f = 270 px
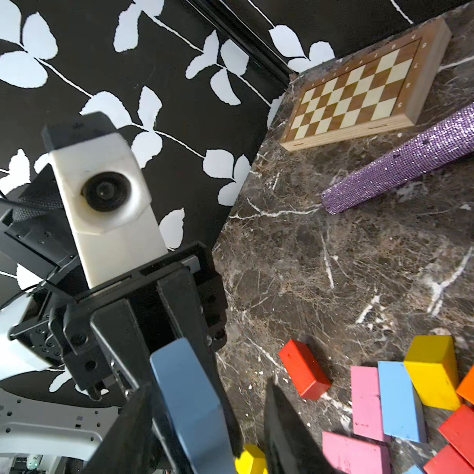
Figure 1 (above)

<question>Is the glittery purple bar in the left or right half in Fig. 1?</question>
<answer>right</answer>
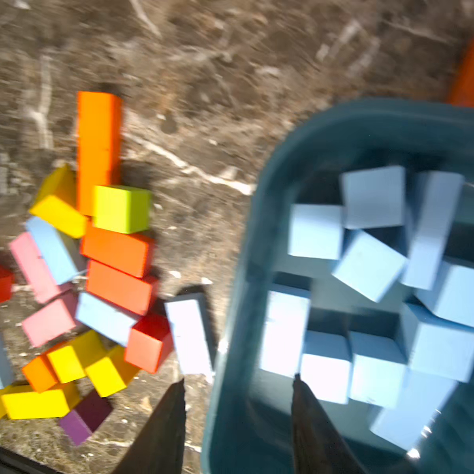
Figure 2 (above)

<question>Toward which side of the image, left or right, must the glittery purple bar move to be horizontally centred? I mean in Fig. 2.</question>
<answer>right</answer>
